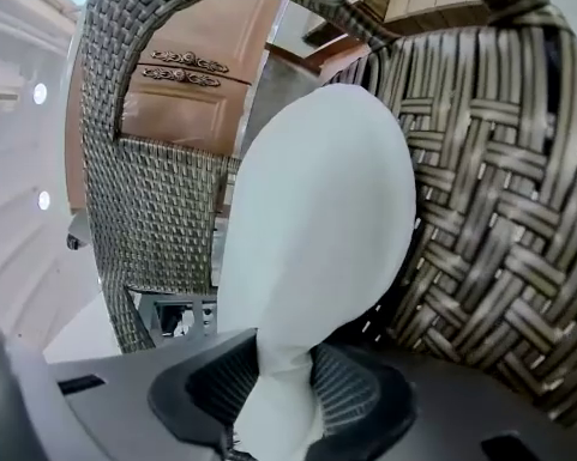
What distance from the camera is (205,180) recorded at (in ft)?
0.826

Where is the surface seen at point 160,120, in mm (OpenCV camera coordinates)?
(-246, -218, 283)

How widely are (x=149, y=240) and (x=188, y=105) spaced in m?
0.263

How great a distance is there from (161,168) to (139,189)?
0.056 m

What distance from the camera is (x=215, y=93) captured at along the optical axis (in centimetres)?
29.6

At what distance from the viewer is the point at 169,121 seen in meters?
0.290

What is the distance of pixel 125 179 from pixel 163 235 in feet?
0.367

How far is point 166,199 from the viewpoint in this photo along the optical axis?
0.828ft

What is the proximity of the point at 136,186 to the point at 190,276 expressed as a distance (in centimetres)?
17.8

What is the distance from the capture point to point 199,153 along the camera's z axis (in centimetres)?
23.1

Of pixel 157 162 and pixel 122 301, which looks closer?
pixel 157 162

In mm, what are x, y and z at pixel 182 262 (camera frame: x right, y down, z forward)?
(-189, 56, 294)

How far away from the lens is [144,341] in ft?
0.839

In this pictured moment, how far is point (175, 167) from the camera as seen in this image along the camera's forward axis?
0.762 ft

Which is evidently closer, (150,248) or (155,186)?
(155,186)

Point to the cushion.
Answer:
(319, 229)

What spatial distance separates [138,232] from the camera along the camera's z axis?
26.5cm
